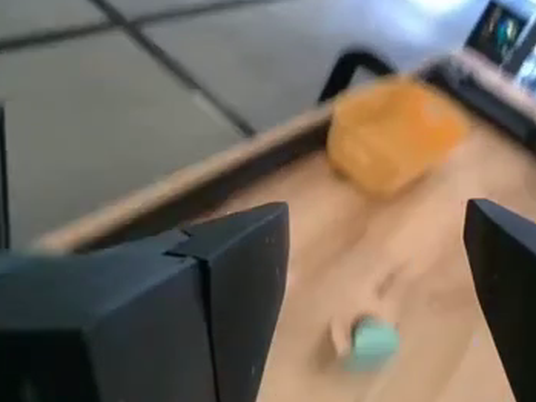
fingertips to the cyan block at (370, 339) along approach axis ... 17.9 cm
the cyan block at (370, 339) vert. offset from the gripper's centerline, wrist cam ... Down 19.5 cm
